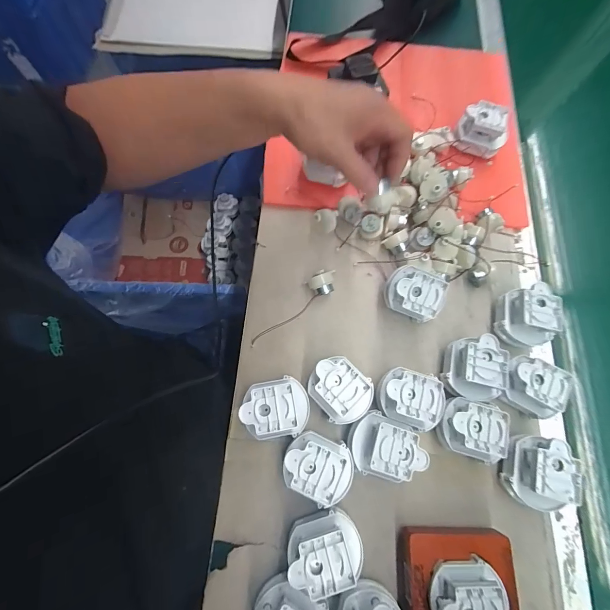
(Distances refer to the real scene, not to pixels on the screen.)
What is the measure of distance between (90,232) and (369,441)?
0.730 metres

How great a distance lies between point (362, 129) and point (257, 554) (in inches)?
16.45

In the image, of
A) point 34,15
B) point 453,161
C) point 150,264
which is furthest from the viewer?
point 34,15

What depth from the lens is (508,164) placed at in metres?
0.459

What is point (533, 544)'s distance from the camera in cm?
32.6

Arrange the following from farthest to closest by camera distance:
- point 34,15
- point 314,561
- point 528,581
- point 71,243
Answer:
point 34,15, point 71,243, point 528,581, point 314,561

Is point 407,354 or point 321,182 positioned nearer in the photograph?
point 407,354

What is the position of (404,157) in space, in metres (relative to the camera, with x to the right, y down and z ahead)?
(0.096, -0.143, 0.304)

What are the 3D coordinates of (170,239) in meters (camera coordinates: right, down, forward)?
(-0.391, -0.191, 0.911)

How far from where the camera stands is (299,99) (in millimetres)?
258

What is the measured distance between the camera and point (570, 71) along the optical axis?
0.996 meters

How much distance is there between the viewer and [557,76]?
3.424ft

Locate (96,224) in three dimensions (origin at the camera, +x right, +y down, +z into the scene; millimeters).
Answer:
(-486, -188, 734)

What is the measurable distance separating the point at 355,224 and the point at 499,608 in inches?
16.01

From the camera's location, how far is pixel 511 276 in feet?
1.362

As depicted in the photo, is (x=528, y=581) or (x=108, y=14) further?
(x=108, y=14)

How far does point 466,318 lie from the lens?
0.405 m

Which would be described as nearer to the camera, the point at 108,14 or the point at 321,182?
the point at 321,182

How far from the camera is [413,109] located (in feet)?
1.656

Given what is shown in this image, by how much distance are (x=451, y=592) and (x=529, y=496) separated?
123mm

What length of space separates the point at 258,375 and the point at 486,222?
35.3cm

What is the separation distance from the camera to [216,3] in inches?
40.27

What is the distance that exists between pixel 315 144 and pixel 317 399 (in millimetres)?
257
